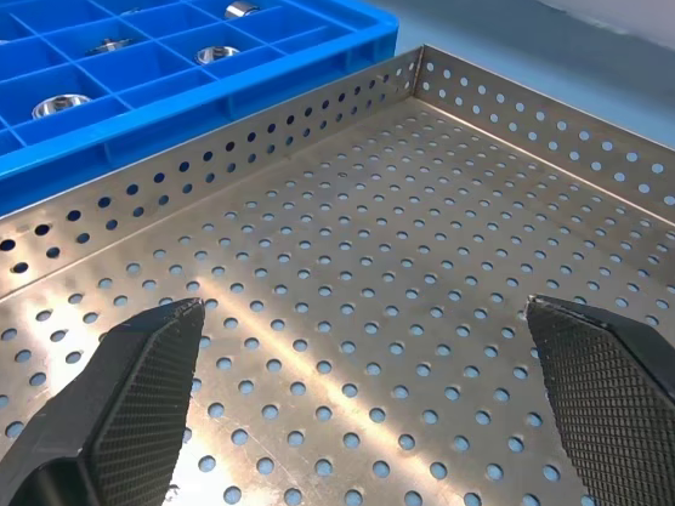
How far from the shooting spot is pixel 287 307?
0.25m

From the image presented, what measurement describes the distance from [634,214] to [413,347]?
0.20m

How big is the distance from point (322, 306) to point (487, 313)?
88 millimetres

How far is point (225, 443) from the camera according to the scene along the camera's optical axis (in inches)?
7.64

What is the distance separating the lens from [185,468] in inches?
7.30

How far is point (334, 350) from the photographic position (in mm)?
233

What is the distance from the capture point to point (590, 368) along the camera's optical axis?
82 mm

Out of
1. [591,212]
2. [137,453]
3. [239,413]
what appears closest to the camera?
[137,453]

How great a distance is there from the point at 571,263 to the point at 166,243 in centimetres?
24.0

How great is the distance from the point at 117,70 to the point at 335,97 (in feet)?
0.55

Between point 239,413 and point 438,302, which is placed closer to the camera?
point 239,413

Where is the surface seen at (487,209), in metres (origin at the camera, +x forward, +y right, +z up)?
(0.324, 0.098, 0.029)

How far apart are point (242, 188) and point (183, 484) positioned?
0.19m

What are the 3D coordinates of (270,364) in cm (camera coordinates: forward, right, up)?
(22.5, -3.2, -5.3)

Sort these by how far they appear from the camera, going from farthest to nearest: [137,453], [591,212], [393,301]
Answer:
[591,212], [393,301], [137,453]

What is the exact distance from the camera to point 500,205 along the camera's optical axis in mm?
327

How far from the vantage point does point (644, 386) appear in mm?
70

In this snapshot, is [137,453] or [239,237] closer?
[137,453]

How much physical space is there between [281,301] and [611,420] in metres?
0.19

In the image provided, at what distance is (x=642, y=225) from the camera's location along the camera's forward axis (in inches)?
12.73

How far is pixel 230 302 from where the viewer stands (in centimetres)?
25.0

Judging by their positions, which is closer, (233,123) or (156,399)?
(156,399)

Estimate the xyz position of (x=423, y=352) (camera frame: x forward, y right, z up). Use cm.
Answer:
(23.7, 4.1, -4.9)
